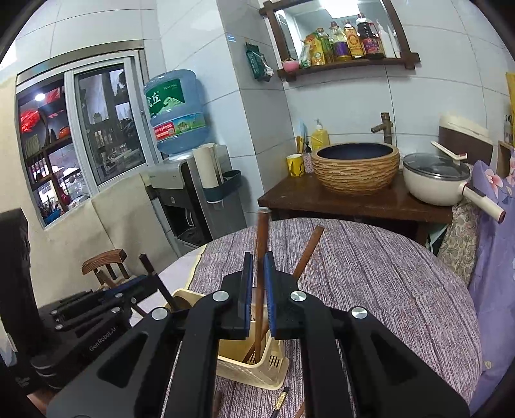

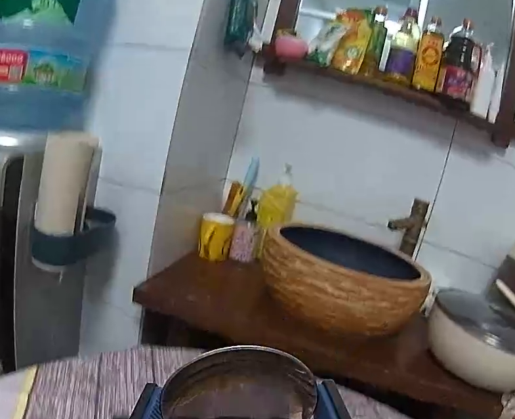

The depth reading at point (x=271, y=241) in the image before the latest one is 545 mm.
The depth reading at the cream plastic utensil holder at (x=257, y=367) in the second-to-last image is 127 mm.
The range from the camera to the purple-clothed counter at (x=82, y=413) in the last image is 381 mm.
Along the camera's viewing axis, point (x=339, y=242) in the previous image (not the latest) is 468 mm out.
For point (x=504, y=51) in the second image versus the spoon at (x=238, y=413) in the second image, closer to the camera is the spoon at (x=238, y=413) in the second image.
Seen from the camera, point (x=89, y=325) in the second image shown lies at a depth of 881 mm.
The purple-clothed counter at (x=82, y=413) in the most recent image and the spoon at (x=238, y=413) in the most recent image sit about 385 mm from each other.
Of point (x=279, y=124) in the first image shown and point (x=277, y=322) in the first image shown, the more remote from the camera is point (x=279, y=124) in the first image shown.
